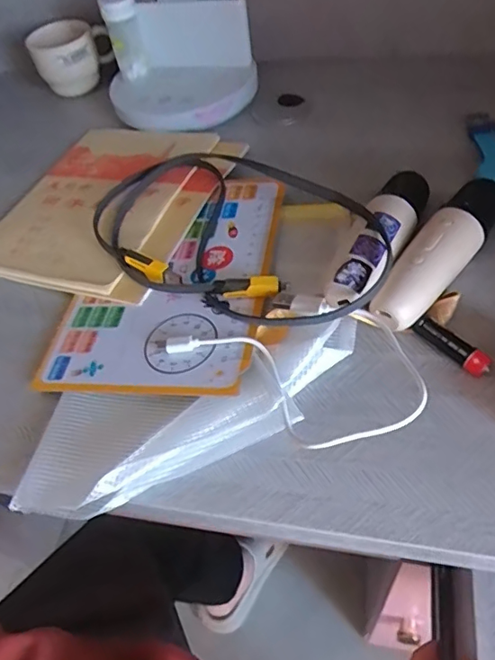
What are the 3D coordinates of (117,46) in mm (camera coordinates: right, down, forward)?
(-122, -265, 484)

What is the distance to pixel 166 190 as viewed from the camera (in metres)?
0.42

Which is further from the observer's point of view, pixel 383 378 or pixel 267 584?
pixel 267 584

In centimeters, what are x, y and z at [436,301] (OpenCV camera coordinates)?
(11.7, -1.7, 32.0)

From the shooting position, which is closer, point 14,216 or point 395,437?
point 395,437

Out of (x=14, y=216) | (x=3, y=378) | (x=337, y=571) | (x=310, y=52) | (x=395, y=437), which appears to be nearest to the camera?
(x=395, y=437)

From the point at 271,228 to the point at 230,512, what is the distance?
20.3cm

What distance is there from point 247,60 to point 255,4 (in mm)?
49

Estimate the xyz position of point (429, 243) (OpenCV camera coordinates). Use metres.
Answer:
(0.112, -0.054, 0.320)

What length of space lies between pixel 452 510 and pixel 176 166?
31.9 centimetres

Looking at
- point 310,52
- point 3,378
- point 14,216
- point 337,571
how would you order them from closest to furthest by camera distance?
point 3,378
point 14,216
point 310,52
point 337,571

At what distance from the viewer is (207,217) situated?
39.4 cm

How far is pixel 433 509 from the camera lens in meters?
0.25

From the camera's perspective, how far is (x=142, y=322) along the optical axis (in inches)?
13.47

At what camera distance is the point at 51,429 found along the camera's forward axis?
30.2 centimetres

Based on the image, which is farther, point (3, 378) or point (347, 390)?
point (3, 378)

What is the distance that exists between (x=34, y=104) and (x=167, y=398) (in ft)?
1.32

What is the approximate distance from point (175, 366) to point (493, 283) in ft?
0.69

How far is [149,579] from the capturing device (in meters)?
0.54

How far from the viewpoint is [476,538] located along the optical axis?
24.5 centimetres

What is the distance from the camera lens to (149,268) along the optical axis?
1.150ft

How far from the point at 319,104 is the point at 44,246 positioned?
0.952ft

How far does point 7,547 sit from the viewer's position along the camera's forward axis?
0.83 meters
